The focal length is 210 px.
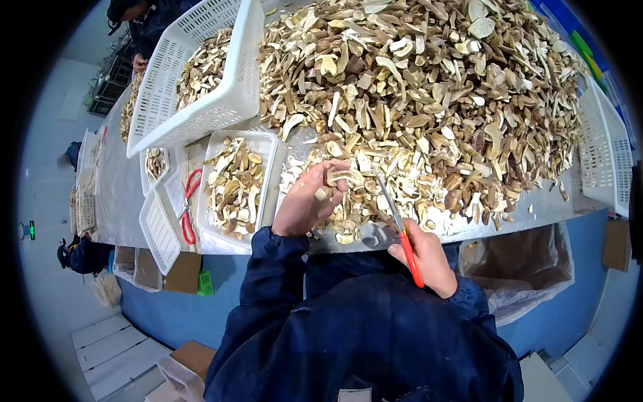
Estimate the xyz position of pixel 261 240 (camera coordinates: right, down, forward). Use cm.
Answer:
(-10.9, 4.3, 30.1)

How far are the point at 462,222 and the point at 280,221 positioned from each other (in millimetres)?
353

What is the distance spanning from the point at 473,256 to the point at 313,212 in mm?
1037

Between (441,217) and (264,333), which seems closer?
(264,333)

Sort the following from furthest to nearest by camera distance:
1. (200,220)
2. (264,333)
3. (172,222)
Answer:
(172,222) → (200,220) → (264,333)

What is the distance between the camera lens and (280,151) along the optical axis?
1.421 ft

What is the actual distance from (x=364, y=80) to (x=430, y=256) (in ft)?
0.992

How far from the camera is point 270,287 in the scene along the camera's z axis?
1.073 ft

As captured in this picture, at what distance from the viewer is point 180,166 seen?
1.649 ft

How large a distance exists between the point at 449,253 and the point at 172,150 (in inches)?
33.98

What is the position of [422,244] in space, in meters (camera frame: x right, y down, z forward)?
(0.133, 0.047, 0.284)

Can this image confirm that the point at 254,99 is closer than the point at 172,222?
Yes

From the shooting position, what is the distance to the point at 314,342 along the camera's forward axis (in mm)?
205

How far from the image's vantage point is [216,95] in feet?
0.832

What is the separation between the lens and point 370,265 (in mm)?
431

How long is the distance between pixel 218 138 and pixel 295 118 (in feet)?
0.693

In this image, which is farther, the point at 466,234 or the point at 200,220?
the point at 200,220

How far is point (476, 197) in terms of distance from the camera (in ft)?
1.126

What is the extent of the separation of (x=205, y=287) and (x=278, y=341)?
1589mm

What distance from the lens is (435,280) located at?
10.83 inches

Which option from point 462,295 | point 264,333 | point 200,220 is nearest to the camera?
point 264,333

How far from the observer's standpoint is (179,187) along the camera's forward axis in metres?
0.503

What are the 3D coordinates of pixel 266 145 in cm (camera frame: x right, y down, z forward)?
(-15.0, -15.4, 43.8)
